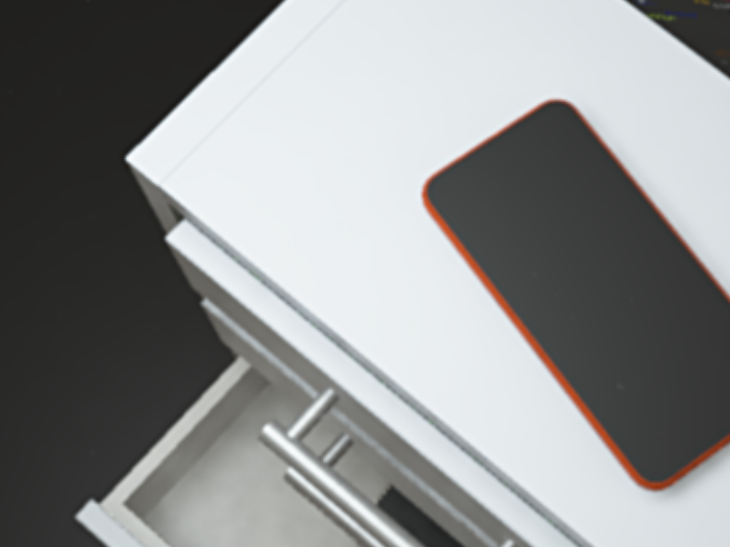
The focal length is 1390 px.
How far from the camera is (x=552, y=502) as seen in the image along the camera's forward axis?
0.519 meters

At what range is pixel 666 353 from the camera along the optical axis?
528mm

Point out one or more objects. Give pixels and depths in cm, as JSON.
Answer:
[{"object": "phone", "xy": [606, 293], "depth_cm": 53.8}]

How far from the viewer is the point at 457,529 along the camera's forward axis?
0.649 m

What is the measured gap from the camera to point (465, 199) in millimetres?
555

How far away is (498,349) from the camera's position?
1.776 ft

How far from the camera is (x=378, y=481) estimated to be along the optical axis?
2.540ft
